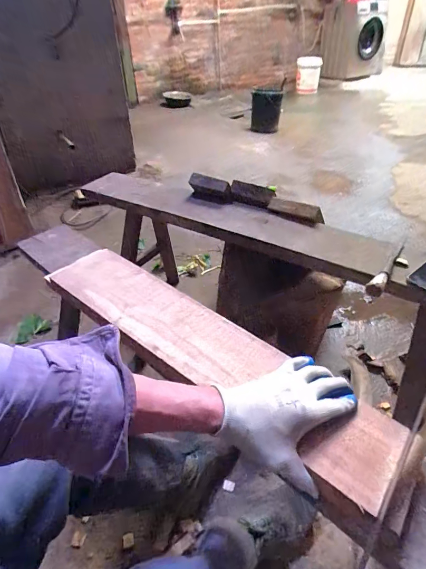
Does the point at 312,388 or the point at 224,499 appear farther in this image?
the point at 224,499

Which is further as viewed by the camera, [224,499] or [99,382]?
[224,499]

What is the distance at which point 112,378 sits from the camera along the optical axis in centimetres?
33.6

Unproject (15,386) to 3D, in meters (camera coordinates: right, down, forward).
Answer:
(-0.161, 0.083, 0.285)

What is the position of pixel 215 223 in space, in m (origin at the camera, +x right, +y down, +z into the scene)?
(0.008, -0.162, 0.916)

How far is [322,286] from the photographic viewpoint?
90.3cm

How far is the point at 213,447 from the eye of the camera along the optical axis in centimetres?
83.7

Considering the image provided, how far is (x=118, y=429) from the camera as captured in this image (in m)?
0.320

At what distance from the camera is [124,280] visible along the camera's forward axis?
666 millimetres

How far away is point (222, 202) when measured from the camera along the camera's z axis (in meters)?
1.018

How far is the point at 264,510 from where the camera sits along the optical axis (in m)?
0.741

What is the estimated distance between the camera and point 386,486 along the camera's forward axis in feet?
1.193

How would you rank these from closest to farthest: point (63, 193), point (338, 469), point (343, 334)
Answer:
point (338, 469)
point (343, 334)
point (63, 193)

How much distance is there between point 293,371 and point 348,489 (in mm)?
142

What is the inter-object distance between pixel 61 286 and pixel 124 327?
0.182 metres

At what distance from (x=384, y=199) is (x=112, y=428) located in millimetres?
2295

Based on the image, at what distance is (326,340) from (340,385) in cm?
79.0

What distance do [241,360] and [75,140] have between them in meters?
1.711

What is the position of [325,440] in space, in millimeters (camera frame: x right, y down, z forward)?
(132, 183, 410)

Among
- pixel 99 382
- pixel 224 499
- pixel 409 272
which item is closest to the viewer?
pixel 99 382

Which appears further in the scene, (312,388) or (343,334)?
(343,334)

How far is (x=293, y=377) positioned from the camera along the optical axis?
0.443 metres

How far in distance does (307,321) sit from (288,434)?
61.8 cm
